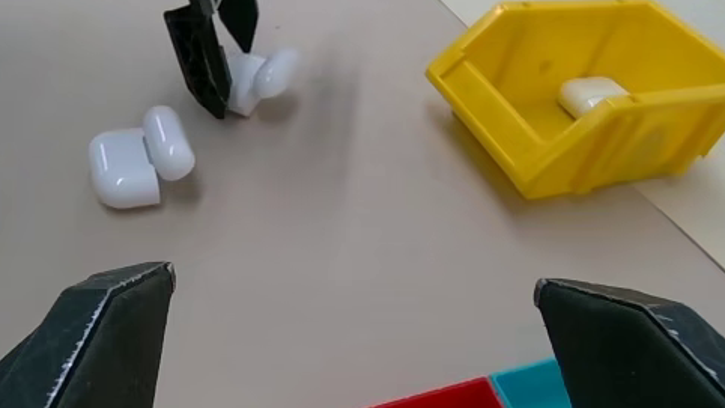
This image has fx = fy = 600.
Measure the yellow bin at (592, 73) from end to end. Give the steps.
True span ≈ 15.0 cm
Edge pixels: (532, 1), (676, 174)
Span in the image = sqrt((676 - 532)^2 + (174 - 1)^2) = 225 px
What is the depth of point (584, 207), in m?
0.362
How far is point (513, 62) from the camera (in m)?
0.410
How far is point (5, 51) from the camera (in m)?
0.393
